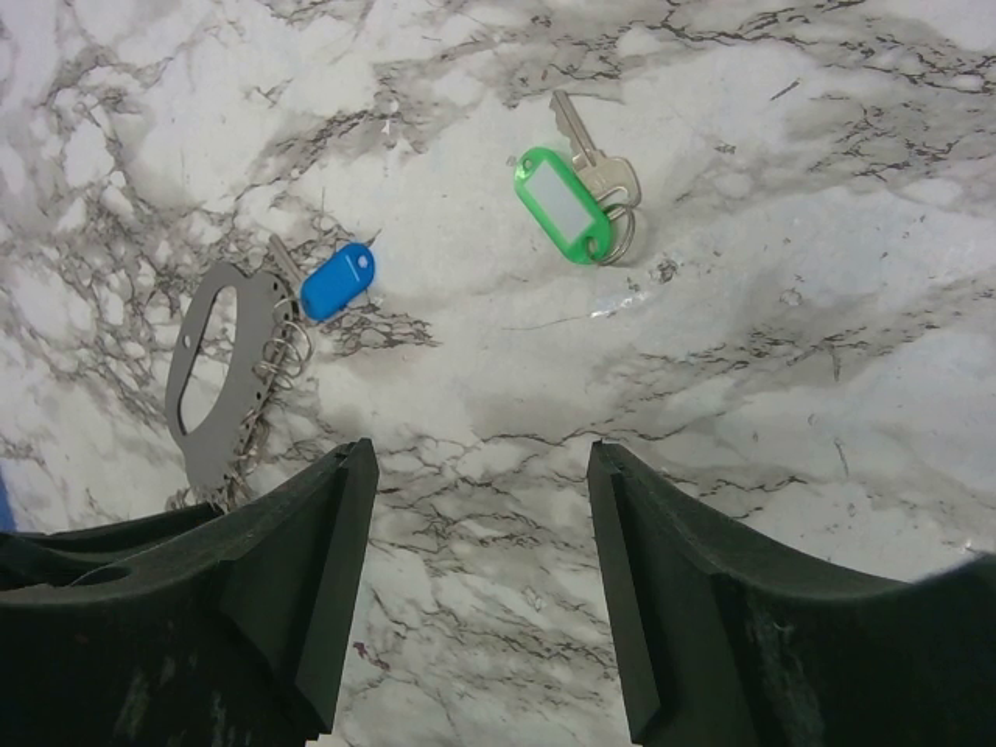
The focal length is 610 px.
How far from the tips of my gripper is the green key, in inches?
Answer:
4.7
